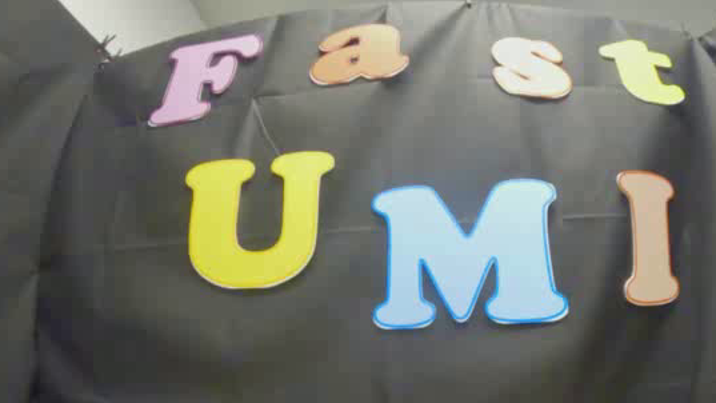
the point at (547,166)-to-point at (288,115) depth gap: 11.1 centimetres
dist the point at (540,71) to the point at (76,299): 109.9 centimetres
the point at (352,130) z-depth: 79.6 centimetres
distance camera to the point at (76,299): 75.9 centimetres
